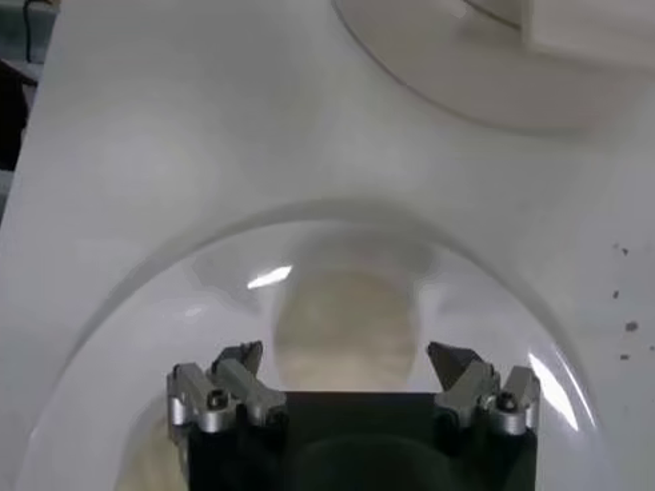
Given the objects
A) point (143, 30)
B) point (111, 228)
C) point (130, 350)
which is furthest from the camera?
point (143, 30)

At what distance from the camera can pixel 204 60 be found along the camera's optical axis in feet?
0.989

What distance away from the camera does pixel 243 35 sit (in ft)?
1.009

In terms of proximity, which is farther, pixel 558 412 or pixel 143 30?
pixel 143 30

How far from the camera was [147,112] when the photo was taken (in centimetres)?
29.1

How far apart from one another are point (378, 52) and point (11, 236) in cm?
27.1

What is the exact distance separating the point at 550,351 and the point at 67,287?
29.3cm

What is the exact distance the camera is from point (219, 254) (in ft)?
0.838

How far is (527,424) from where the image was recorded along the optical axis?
0.487 feet

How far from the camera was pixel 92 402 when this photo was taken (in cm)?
23.8

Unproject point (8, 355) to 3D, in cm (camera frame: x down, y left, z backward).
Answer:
(6.5, 18.8, -25.4)

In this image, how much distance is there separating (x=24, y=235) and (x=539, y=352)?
32.2 centimetres

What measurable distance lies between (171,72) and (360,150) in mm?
140

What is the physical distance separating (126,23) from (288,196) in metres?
0.170

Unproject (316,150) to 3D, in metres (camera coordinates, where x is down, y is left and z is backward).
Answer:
(-0.064, 0.007, -0.294)

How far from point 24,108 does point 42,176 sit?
619 mm

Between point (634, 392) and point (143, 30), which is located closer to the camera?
point (634, 392)

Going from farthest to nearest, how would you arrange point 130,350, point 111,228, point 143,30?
1. point 143,30
2. point 111,228
3. point 130,350

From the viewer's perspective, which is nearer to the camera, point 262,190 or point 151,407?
point 151,407

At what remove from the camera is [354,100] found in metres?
0.303

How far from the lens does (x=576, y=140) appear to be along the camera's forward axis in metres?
0.309

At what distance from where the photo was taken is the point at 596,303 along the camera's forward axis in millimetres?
285

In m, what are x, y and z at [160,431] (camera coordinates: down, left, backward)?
(0.105, 0.094, -0.245)
